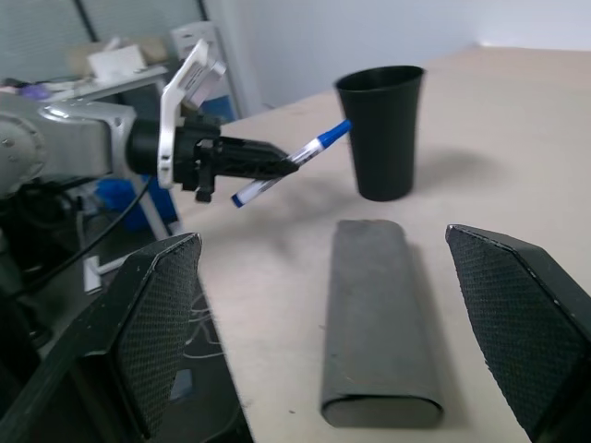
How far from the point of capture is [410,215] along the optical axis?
340 millimetres

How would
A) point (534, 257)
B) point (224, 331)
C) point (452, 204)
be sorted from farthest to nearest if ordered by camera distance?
point (452, 204) → point (224, 331) → point (534, 257)

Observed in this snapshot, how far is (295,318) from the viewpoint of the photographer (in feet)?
0.870

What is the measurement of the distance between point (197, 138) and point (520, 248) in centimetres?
26.1

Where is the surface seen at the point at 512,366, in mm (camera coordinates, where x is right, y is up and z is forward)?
(45, -29, 72)

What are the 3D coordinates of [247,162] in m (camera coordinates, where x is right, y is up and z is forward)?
(-0.035, 0.047, 0.295)

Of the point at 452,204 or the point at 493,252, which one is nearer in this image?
the point at 493,252

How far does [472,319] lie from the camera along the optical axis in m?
0.090

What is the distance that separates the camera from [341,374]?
0.186 metres

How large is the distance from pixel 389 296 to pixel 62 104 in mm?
283

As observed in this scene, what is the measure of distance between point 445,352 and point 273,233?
0.195 m

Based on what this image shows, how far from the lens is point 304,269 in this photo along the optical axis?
308 mm

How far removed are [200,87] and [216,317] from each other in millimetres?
189

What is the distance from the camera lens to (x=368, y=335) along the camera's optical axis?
0.200 meters

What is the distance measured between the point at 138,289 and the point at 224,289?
249mm

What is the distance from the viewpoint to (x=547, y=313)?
0.064 meters

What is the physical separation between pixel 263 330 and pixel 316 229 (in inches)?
4.86

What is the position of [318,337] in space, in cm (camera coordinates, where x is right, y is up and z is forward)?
(1.9, -7.9, 24.7)

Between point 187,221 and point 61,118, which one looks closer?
point 61,118

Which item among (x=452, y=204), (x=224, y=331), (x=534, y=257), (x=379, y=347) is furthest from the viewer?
(x=452, y=204)

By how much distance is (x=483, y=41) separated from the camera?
33.29 inches

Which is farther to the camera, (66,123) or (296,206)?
(296,206)

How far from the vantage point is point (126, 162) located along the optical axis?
301 millimetres
